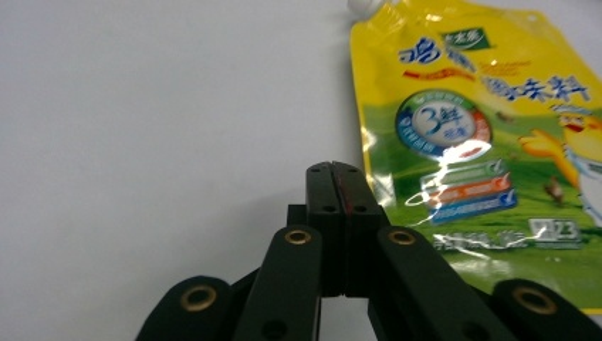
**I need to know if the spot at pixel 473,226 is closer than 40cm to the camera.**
yes

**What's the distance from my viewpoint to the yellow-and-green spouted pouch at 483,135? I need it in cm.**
20.3cm

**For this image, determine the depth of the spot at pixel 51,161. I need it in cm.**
14.3cm

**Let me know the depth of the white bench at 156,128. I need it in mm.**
194mm

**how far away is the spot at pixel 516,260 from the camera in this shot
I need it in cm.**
16.4cm

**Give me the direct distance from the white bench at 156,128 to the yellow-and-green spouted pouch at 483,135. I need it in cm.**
21.2cm

